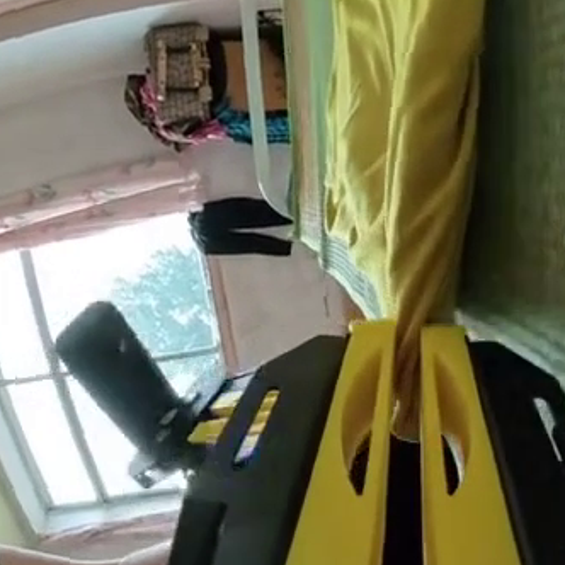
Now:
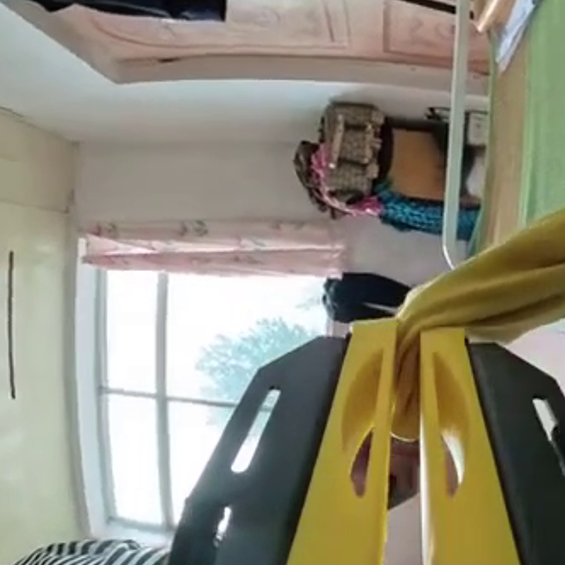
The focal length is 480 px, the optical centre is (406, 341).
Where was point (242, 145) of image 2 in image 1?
[70, 93]
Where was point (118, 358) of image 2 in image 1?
[5, 347]
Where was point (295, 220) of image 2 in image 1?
[143, 159]
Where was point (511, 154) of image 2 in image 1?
[301, 67]
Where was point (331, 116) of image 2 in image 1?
[151, 43]
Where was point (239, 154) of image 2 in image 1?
[69, 103]
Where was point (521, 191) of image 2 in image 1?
[312, 112]
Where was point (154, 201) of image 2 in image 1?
out of view
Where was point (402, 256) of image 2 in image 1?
[260, 173]
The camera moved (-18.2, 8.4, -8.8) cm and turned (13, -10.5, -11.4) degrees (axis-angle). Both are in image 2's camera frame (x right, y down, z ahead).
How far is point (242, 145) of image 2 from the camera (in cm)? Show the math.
Same point in image 1: (70, 93)
Lens distortion: too large to triangulate
Depth by eye: about 314.3 cm
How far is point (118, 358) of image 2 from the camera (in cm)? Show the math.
Same point in image 1: (5, 347)
Lens distortion: too large to triangulate
Depth by eye: about 367.5 cm
